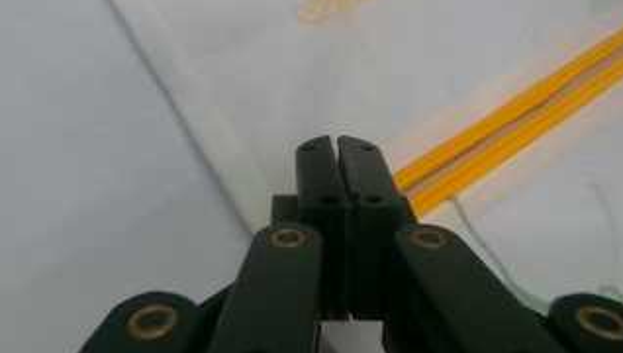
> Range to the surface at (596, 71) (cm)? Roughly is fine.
Estimated at 14 cm.
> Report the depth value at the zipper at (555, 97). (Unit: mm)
140 mm, roughly.
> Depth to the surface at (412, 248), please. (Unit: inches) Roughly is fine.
Close to 3 in.
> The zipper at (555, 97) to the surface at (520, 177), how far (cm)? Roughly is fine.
I get 3 cm.
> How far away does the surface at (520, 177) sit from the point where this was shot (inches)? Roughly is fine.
Around 5 in.
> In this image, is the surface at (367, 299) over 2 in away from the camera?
Yes.
